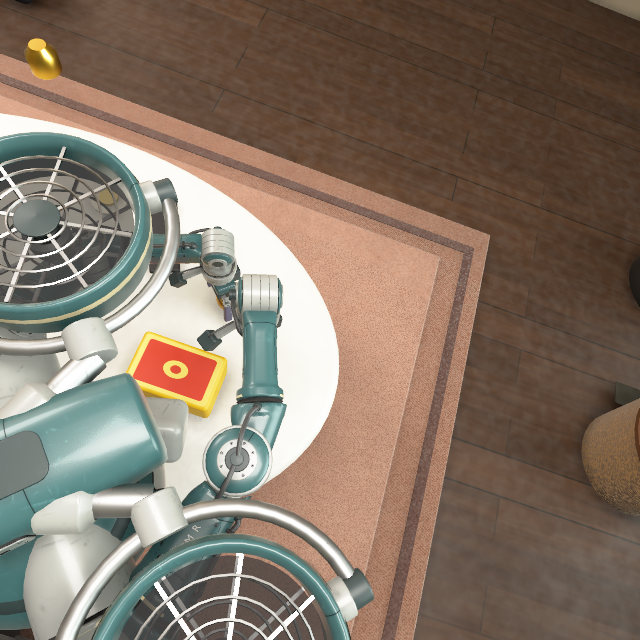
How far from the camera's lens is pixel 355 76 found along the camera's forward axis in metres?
2.13

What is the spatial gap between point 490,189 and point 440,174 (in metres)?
0.22

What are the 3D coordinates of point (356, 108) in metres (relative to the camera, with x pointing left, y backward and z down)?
(-0.152, -2.063, -0.879)

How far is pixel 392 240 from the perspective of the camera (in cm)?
182.2

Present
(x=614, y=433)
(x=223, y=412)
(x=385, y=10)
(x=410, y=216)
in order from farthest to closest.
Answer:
(x=385, y=10) > (x=410, y=216) > (x=614, y=433) > (x=223, y=412)

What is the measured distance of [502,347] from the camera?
69.69 inches

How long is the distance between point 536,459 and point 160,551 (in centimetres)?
142.2

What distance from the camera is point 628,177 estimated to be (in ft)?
7.20

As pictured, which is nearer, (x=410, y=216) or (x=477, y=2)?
(x=410, y=216)

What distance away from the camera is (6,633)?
116.6 centimetres

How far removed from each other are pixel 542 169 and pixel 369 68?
2.833 feet

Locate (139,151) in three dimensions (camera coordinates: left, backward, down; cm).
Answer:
(46.4, -127.7, -43.4)

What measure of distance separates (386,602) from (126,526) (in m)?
1.07

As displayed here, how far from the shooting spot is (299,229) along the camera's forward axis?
1770 millimetres

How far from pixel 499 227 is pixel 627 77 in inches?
49.32

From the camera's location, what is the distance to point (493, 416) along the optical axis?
65.65 inches

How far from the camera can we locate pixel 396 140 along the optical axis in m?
2.04

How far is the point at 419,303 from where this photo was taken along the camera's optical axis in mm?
1745

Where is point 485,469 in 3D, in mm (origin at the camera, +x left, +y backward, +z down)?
(-532, -1596, 480)

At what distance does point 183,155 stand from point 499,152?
4.274 feet

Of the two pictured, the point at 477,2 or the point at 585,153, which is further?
the point at 477,2

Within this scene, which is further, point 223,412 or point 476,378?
point 476,378

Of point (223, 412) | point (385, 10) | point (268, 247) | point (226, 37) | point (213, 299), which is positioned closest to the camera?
point (223, 412)
